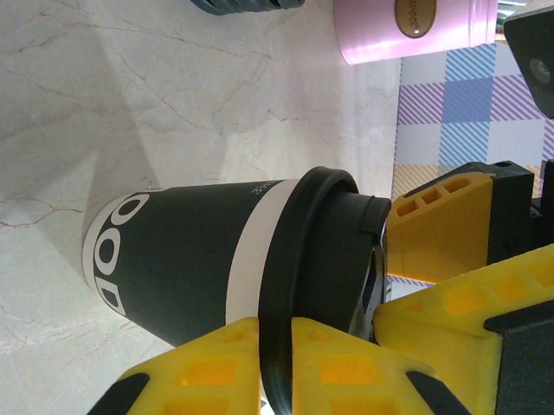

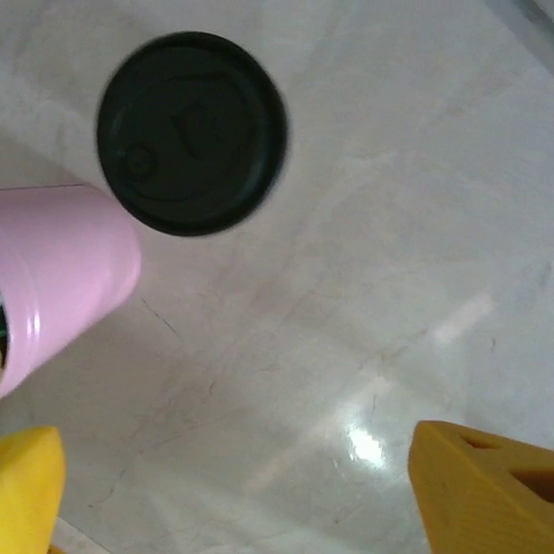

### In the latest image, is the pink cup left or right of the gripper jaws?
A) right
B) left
B)

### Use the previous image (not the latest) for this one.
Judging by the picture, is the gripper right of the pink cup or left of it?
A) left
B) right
A)

